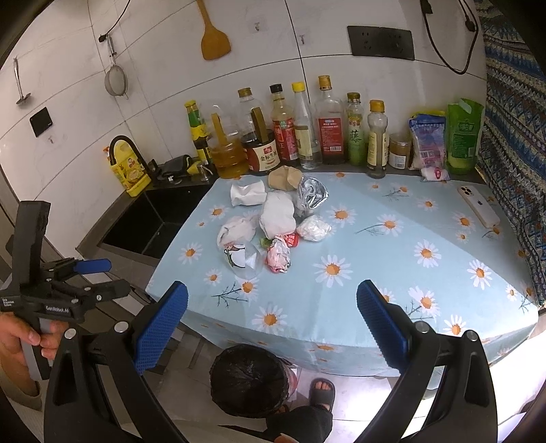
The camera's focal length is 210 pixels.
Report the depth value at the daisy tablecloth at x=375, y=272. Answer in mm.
311 millimetres
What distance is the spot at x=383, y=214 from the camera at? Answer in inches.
15.5 inches
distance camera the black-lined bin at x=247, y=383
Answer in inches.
22.8 inches
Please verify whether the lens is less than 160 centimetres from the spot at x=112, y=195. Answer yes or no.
Yes
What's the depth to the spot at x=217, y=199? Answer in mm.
572 millimetres
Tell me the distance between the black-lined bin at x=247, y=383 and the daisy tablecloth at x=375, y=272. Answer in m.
0.601 metres
